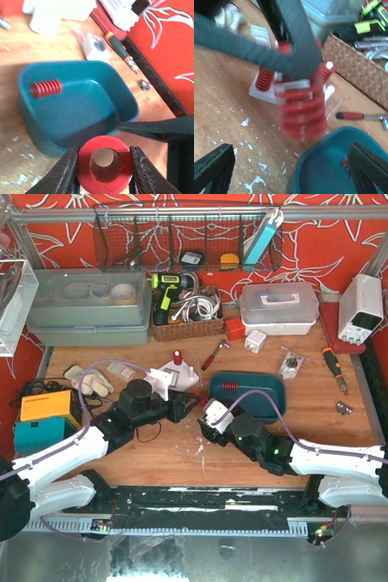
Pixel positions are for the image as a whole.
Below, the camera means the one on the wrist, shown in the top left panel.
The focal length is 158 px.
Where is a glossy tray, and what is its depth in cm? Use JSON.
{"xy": [93, 105], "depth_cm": 37.4}
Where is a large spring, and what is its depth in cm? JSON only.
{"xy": [104, 142], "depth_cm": 8.4}
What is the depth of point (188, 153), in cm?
15.8
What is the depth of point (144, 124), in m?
0.139
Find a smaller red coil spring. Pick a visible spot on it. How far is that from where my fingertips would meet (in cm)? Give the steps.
Where the fingertips would meet: at (104, 154), depth: about 9.5 cm
Smaller red coil spring: at (46, 88), depth: about 28.6 cm
Forward = object depth - fingertip depth = 28.6 - 9.5 = 19.1 cm
Right of the fingertips: about -10.6 cm
Down from the fingertips: about -5.3 cm
Distance = sqrt(forward^2 + right^2 + down^2) = sqrt(19.1^2 + (-10.6)^2 + (-5.3)^2) = 22.5 cm
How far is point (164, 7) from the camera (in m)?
0.620
